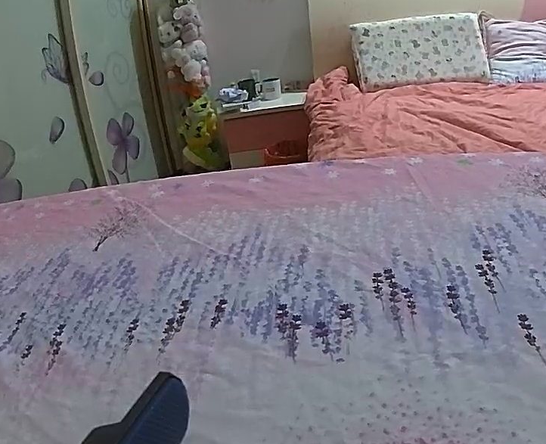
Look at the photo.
Prompt: Say the depth of point (372, 284).
Response: 15.1 inches

Prompt: depth from camera for point (512, 160)
Response: 22.7 inches

Prompt: What's the camera depth reading for point (255, 38)?
Response: 89.1 inches

